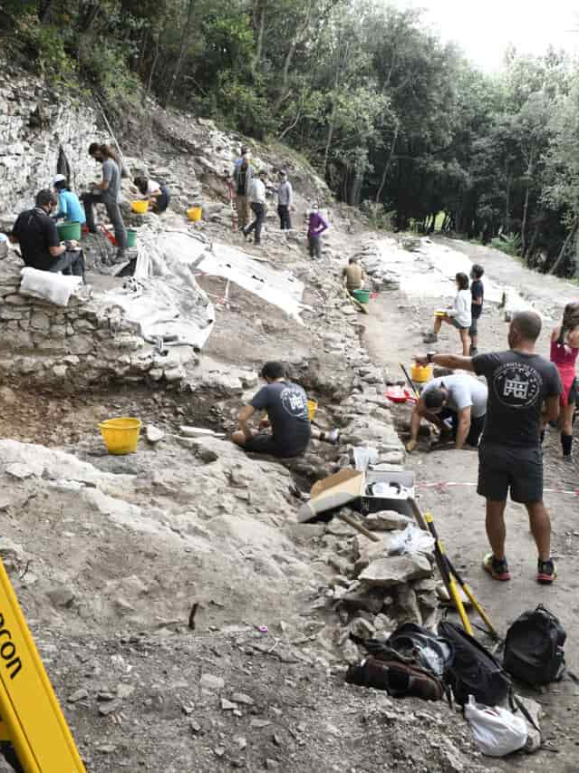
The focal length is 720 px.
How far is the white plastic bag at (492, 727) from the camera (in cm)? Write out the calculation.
Endpoints: (467, 726), (528, 726)
True size: about 24.5 cm
Size in the image = 528 - 467 = 61 px
Distance from the camera = focal length * true size / size in the image = 720 * 24.5 / 61 = 289.2 cm
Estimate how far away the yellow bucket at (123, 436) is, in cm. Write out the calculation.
Endpoints: (99, 428), (141, 428)
True size: about 32.2 cm
Size in the image = 141 - 99 = 42 px
Distance from the camera = focal length * true size / size in the image = 720 * 32.2 / 42 = 552.0 cm
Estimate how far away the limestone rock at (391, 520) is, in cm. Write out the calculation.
Endpoints: (363, 520), (414, 520)
True size: about 31.7 cm
Size in the image = 414 - 363 = 51 px
Distance from the camera = focal length * true size / size in the image = 720 * 31.7 / 51 = 447.5 cm
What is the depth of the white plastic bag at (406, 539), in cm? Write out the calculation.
Endpoints: (387, 540), (433, 540)
True size: about 25.8 cm
Size in the image = 433 - 387 = 46 px
Distance from the camera = focal length * true size / size in the image = 720 * 25.8 / 46 = 403.8 cm
